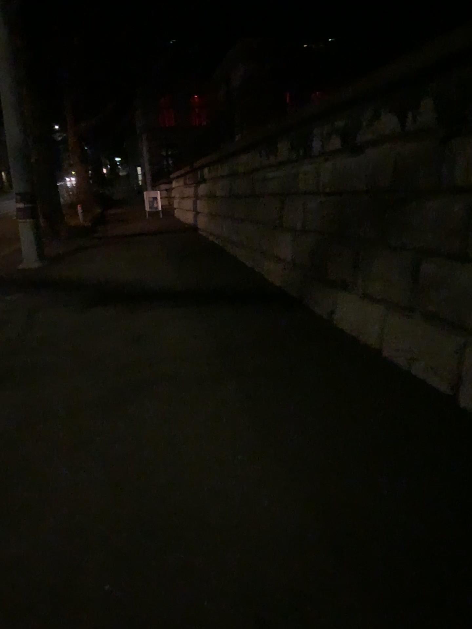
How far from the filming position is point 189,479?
2795 mm

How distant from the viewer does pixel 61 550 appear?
7.57 ft

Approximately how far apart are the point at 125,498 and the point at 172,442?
61 centimetres

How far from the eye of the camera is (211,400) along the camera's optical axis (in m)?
3.82

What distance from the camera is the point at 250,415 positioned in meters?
3.52

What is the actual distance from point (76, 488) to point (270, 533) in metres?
1.11

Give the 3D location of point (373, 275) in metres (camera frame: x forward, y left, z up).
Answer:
(4.70, -1.24, 0.29)

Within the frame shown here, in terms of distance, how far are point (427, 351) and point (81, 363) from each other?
9.84ft

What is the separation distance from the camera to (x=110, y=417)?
3.64 metres

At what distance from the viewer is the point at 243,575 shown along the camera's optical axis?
2.07m

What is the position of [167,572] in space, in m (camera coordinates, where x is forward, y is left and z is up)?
(2.12, 0.27, -1.07)

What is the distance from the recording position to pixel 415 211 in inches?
158

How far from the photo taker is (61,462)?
3086 mm

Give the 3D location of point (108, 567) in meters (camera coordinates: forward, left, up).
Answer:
(2.17, 0.53, -1.08)

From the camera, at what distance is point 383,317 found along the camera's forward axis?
4500mm
